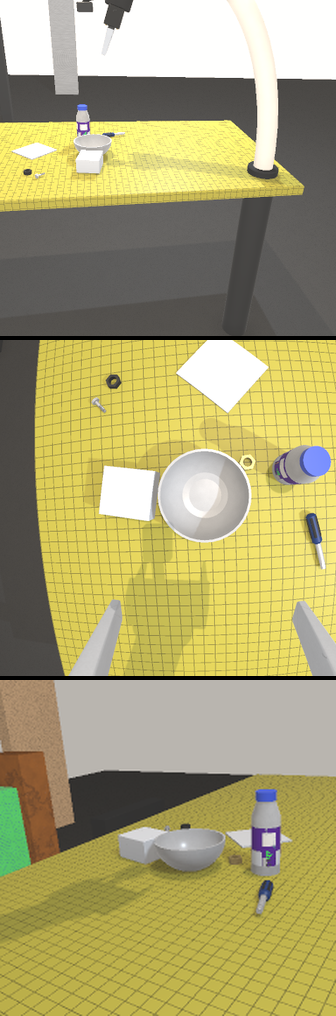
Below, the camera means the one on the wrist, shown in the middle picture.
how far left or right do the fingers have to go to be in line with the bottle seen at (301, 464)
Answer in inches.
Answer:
Should be 4.1 inches right.
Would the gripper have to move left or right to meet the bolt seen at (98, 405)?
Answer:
Going by the photo, left.
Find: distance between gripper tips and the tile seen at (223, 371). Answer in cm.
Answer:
The tile seen at (223, 371) is 36.8 centimeters away.
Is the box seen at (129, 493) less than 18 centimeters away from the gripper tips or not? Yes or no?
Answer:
No.
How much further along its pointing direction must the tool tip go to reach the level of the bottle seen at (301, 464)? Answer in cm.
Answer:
Roughly 19.1 centimeters.
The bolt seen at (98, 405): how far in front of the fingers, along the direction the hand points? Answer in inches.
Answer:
Around 13.5 inches forward.
